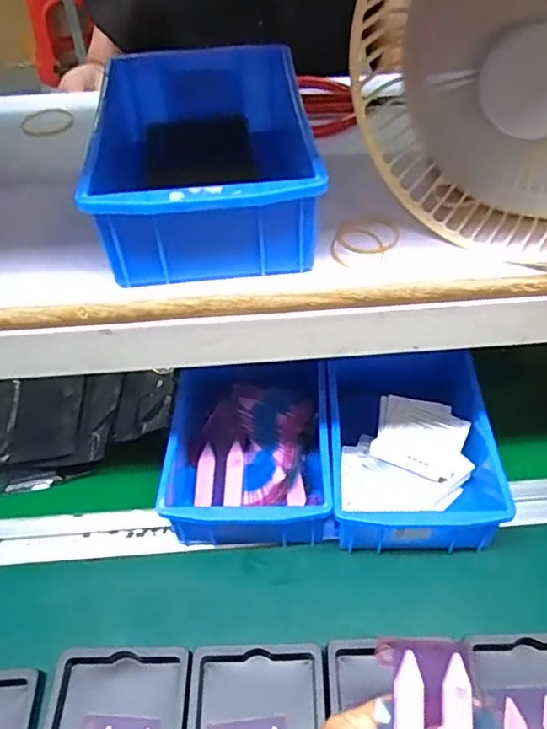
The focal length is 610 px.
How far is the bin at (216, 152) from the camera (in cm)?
39.8
